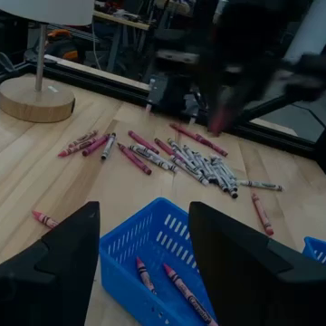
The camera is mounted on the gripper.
Would the tilted blue tray @ (170, 262) remain out ahead of the end effector after it moves 9 cm forward? Yes
Left/right offset of the tilted blue tray @ (170, 262) with respect to the end effector? [centimeters] Tell me briefly. For the tilted blue tray @ (170, 262): 4 cm right.
